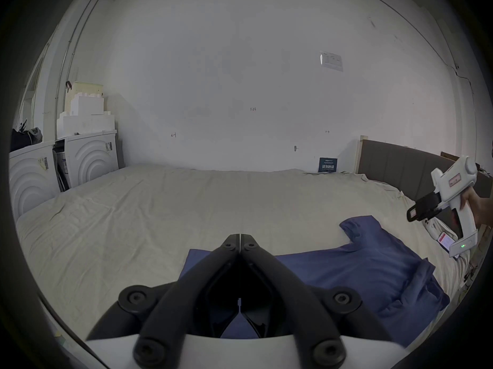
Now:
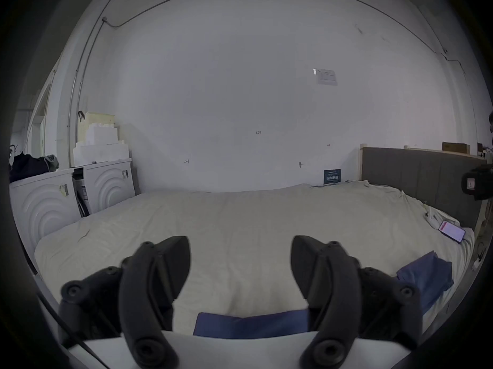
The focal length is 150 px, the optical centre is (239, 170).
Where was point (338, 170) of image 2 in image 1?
[335, 160]
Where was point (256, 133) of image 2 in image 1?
[251, 110]
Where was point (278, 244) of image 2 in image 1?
[262, 235]
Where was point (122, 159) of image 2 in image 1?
[107, 130]
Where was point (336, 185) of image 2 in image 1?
[331, 175]
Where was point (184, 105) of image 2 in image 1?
[176, 75]
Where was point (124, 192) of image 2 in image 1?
[107, 165]
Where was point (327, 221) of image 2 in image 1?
[320, 214]
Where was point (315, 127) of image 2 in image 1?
[315, 110]
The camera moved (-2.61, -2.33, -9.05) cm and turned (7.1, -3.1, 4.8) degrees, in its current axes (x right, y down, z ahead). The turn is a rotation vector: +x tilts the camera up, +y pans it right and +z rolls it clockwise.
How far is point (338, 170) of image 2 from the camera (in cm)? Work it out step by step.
Same point in image 1: (335, 160)
Lens distortion: too large to triangulate
Depth by eye ≈ 116.0 cm
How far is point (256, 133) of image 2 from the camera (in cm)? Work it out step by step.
Same point in image 1: (251, 110)
Lens distortion: small
With the camera's turn undone = (251, 110) rotated by (-7.1, 3.1, -4.8) degrees = (254, 129)
Parallax in y = 129 - 133 = -4 px, too small to triangulate
Depth by eye ≈ 119.7 cm
